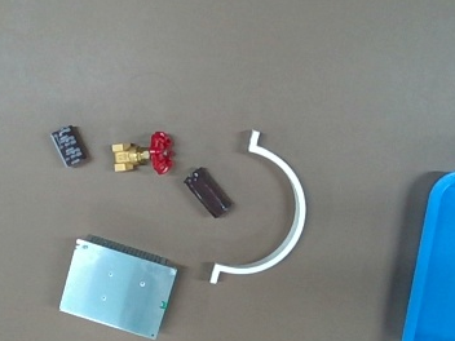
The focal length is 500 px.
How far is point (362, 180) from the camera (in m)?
0.625
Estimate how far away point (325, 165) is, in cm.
62.6
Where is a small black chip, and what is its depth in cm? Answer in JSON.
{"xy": [65, 138], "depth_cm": 62.5}
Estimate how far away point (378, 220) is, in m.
0.631
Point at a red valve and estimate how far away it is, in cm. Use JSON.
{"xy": [160, 149], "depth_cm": 60.0}
